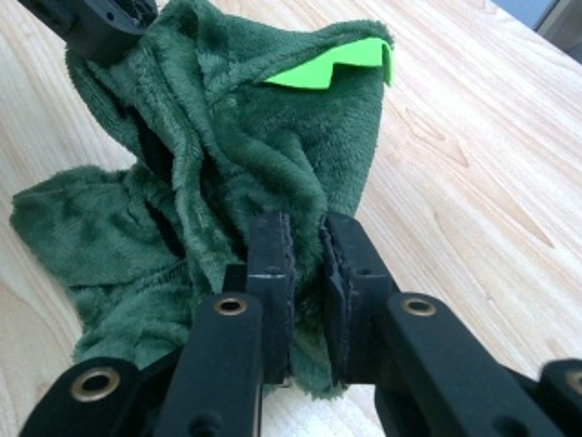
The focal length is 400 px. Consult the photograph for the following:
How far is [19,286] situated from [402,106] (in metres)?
0.270

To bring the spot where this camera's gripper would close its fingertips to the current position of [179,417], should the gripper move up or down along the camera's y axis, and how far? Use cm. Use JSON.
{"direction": "down", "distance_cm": 1.8}

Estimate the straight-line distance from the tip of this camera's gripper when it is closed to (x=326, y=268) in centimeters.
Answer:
2.5

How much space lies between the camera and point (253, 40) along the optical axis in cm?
12.7

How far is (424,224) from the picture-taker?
246 millimetres

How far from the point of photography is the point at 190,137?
4.93 inches

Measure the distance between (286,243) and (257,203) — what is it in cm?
3.0

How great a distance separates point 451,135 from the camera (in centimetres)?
29.0

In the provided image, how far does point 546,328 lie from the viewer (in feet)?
0.730

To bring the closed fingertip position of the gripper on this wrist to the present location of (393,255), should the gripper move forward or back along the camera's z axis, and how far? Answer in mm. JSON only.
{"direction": "forward", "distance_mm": 118}

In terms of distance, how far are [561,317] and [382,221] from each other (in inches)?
4.33

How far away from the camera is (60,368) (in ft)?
0.561

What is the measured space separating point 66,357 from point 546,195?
11.87 inches

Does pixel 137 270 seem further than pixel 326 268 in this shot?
Yes

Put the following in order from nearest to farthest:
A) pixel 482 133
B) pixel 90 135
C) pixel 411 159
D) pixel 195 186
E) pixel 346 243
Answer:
pixel 346 243
pixel 195 186
pixel 90 135
pixel 411 159
pixel 482 133

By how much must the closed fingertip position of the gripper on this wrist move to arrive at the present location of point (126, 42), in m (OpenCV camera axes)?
(-0.056, -0.063, 0.012)

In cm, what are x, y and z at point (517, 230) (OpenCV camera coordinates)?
(14.1, 0.7, 25.5)

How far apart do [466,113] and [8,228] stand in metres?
0.312

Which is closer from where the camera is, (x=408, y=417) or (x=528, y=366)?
(x=408, y=417)

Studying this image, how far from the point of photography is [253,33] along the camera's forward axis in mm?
128

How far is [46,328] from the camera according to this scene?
0.588ft

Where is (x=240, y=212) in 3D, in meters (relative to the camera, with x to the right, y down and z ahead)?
(-0.015, -0.002, 0.116)

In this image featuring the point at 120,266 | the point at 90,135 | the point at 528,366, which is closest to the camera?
the point at 120,266

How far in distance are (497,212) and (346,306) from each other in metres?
0.220

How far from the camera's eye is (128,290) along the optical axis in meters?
0.176

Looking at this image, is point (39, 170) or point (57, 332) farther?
point (39, 170)

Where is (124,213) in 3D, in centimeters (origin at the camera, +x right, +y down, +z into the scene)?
(-8.0, -0.2, 18.6)
